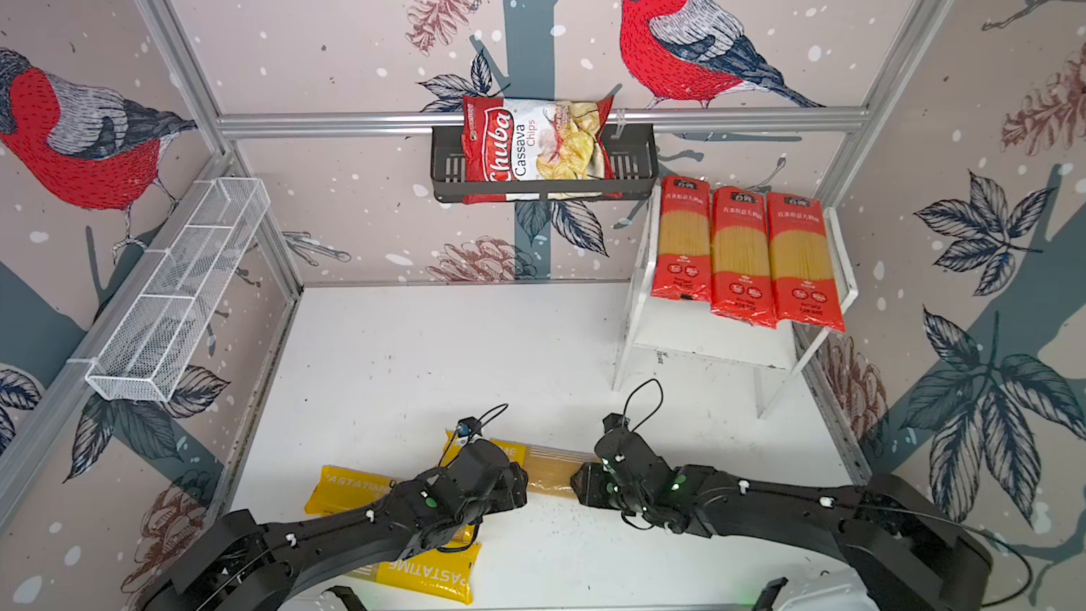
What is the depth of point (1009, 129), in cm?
68.1
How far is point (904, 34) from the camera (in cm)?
83.9
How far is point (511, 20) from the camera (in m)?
0.85
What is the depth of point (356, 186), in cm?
108.0
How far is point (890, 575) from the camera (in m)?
0.43
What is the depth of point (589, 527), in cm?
86.6
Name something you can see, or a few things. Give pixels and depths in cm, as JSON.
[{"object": "red cassava chips bag", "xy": [502, 138], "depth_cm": 88.5}, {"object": "white two-tier shelf", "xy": [777, 353], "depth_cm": 90.1}, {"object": "white wire mesh basket", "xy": [138, 359], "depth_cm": 70.7}]
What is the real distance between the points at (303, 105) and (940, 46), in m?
1.09
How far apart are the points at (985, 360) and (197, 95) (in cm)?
131.1
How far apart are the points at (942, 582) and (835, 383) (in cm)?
72.5
